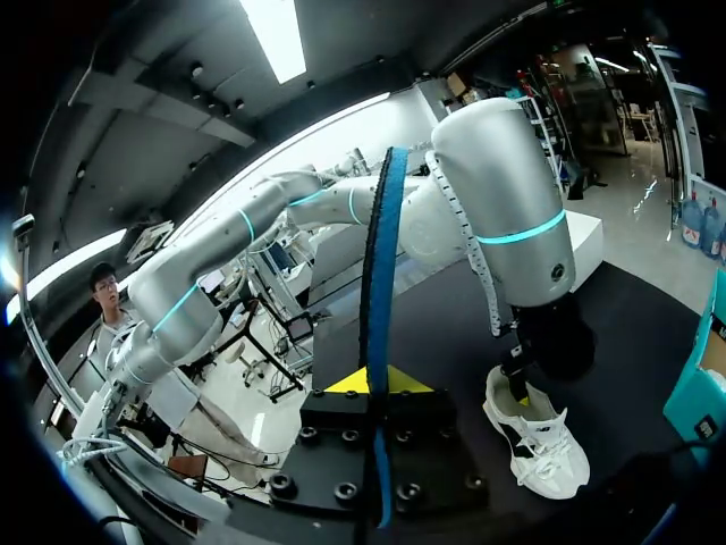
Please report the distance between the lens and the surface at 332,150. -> 13.3 feet
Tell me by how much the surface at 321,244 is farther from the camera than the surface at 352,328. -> 5.2 feet
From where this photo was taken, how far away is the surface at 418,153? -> 13.3 feet
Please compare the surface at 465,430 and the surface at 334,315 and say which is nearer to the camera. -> the surface at 465,430
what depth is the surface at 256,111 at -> 10.3 feet
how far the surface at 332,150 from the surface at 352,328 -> 13.9 feet
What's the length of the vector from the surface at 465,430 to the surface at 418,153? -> 15.1 feet
